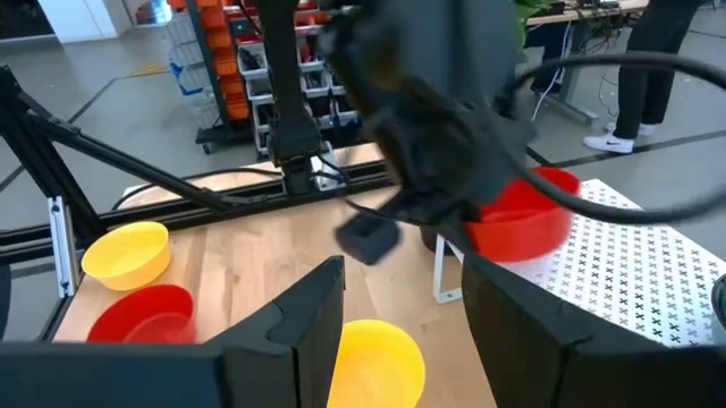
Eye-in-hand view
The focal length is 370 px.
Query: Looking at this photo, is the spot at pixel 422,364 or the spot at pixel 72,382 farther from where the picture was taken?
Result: The spot at pixel 422,364
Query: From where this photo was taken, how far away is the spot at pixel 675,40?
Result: 191 cm
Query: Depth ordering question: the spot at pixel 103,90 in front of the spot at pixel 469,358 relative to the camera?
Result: No
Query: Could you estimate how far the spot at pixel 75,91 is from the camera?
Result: 386 cm
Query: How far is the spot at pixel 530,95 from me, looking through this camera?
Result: 303 cm
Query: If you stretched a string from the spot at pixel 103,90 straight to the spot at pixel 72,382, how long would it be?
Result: 501 cm
